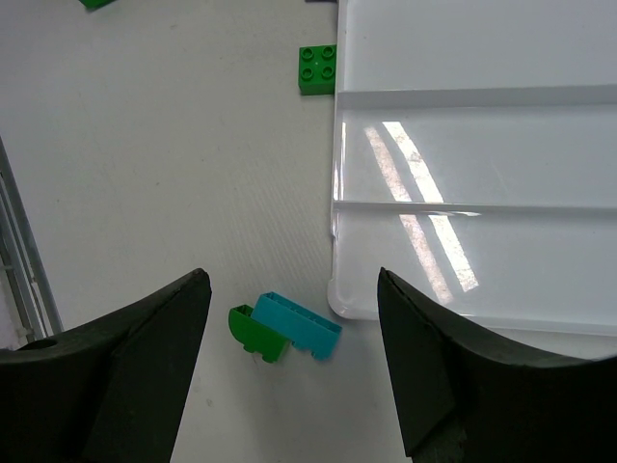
### Looking at this photo, what's the depth of the green lego at pixel [318, 60] in centimeters?
29.4

### How wide should I open the fingers to get around the green lego at pixel [318, 60] in centimeters?
2.8

